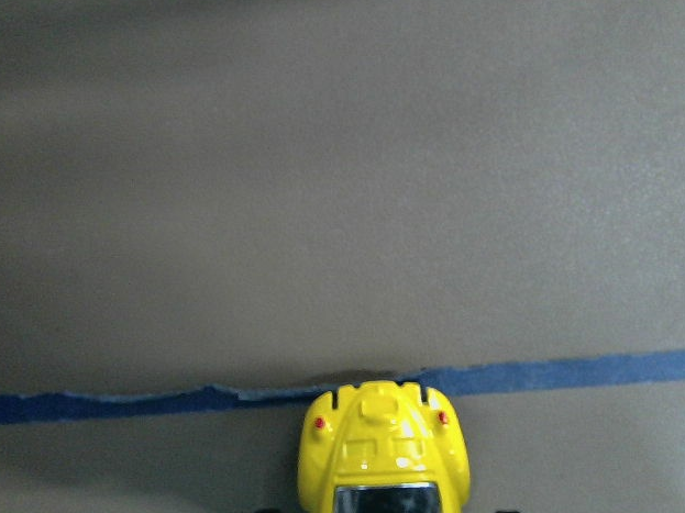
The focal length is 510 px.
Input: What's the as-the-crow-flies distance from the spot at pixel (424, 286) to the spot at pixel (57, 470), in centimeters? No need to be exact.
Output: approx 13cm
Input: Let me check the distance from the spot at pixel (420, 17) to the spot at pixel (175, 360). Measure in centimeters. No need to be exact.
Output: roughly 12cm
Input: Please tell me the depth of the spot at pixel (175, 360) as seen from the camera. Measure in centimeters. No need to be exact.
Output: The camera is 15cm from the spot at pixel (175, 360).
Input: How far into the scene is the spot at pixel (47, 342), counting from the camera, in centimeters? No need to be exact.
Output: It's about 15cm away.
Input: Guess how far the spot at pixel (424, 286) is from the lens. Measure in centimeters. No need to be exact.
Output: 15cm or so.
Input: what is distance of the spot at pixel (420, 17) to the camera
Measure in centimeters. No need to be exact.
Output: It's roughly 13cm from the lens.
Input: distance from camera to the spot at pixel (400, 258), in centimeters? No need to be exact.
Output: 14cm.
Input: Can you measure the spot at pixel (554, 40) to the spot at pixel (400, 258), in centimeters? No need to be exact.
Output: 7cm
